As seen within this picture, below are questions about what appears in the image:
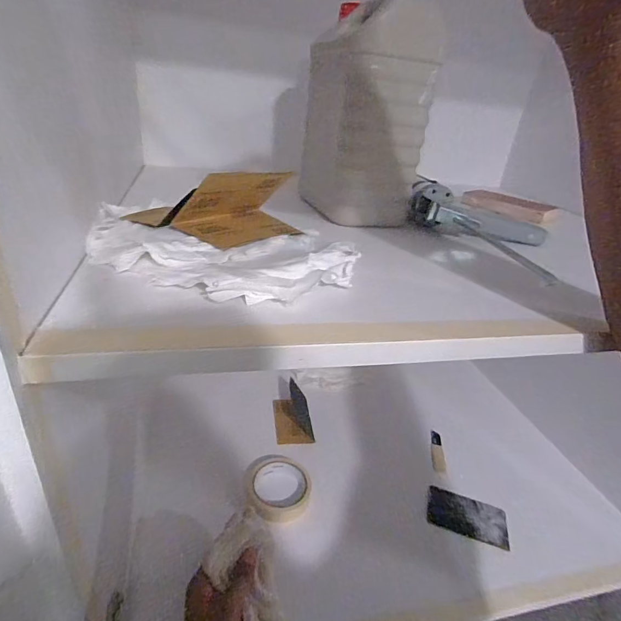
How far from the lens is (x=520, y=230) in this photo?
48.0 centimetres

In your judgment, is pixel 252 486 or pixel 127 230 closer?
pixel 127 230

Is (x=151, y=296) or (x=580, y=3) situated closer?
(x=580, y=3)

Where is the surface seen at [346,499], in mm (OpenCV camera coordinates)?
(55, 288, 608)

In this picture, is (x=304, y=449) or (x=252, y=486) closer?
(x=252, y=486)

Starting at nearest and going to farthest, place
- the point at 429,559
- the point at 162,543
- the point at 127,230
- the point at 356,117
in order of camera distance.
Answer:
the point at 127,230, the point at 356,117, the point at 162,543, the point at 429,559

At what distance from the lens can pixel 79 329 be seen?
22.2 centimetres

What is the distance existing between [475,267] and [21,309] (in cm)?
37.4

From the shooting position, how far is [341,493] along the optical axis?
2.005ft

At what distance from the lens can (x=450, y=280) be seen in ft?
1.212

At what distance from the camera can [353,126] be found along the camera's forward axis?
427 mm

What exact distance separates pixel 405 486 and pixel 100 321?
1.846ft

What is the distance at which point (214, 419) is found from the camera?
68.5 cm

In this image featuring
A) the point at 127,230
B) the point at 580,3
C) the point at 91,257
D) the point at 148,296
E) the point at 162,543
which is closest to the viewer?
the point at 580,3

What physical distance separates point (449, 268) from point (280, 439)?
1.384 feet

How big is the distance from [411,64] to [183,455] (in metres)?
0.589

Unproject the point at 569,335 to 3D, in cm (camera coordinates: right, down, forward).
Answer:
(18.5, 1.8, 28.9)

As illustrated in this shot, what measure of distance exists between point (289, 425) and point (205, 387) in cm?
18.0

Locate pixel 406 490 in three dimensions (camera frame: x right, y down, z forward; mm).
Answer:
(152, 284, 632)

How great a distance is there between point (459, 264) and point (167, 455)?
0.488 m

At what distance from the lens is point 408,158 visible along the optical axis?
0.455 m

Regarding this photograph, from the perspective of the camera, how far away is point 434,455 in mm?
685

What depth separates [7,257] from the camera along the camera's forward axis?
0.192 meters
